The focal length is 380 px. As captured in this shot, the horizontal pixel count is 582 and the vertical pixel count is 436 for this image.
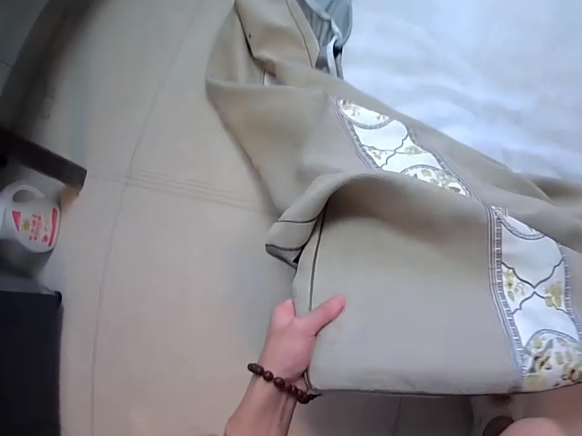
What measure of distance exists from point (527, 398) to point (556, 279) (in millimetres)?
337

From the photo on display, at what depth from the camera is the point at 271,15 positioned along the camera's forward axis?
0.89 metres

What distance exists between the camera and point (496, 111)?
716 millimetres

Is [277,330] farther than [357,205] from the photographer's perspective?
No

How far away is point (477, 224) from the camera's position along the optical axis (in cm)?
42.7

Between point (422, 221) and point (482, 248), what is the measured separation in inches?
3.42

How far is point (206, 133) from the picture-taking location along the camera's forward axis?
94.0 centimetres

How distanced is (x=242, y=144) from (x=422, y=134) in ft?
1.34

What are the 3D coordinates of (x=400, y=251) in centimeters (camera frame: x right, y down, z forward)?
(13.8, 4.4, 46.4)

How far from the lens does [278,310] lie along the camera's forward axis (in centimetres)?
43.0

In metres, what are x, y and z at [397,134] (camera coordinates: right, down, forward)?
(0.182, -0.148, 0.630)

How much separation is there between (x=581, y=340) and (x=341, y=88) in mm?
620

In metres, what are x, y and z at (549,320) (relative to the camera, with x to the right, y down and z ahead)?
(0.307, 0.130, 0.367)

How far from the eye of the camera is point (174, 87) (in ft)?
3.23

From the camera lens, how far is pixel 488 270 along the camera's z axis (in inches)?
16.75

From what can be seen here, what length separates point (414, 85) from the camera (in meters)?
0.77

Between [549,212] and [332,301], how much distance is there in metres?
0.35

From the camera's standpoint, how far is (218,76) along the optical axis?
0.92 m

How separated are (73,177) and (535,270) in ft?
3.79
